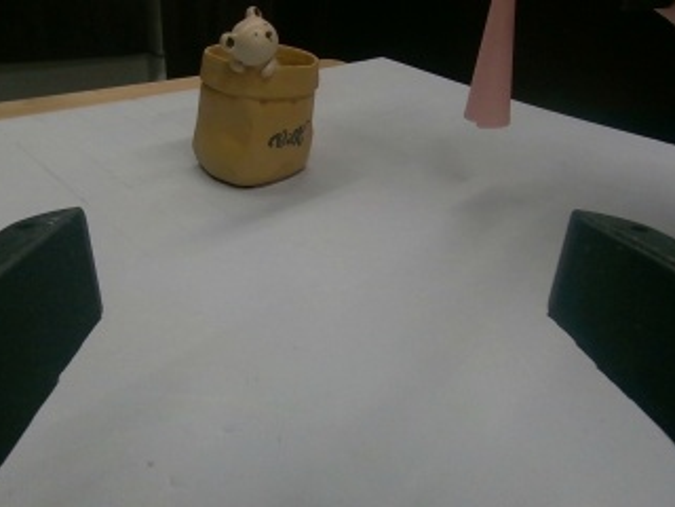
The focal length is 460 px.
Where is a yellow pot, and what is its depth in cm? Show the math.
Pixel: (254, 136)
Opposite edges: (249, 184), (259, 70)
Size in pixels = sqrt((259 - 249)**2 + (184 - 70)**2) = 114 px
Real size ~ 7.1 cm
Depth = focal length * real size / size in pixels = 460 * 7.1 / 114 = 28.6 cm
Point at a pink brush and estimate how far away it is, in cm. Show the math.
Pixel: (492, 77)
Opposite edges: (478, 63), (512, 65)
Size in pixels = sqrt((512 - 478)**2 + (65 - 63)**2) = 34 px
Real size ~ 2.1 cm
Depth = focal length * real size / size in pixels = 460 * 2.1 / 34 = 28.4 cm
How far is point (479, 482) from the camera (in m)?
0.156
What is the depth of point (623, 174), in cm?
41.8
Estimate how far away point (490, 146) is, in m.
0.435
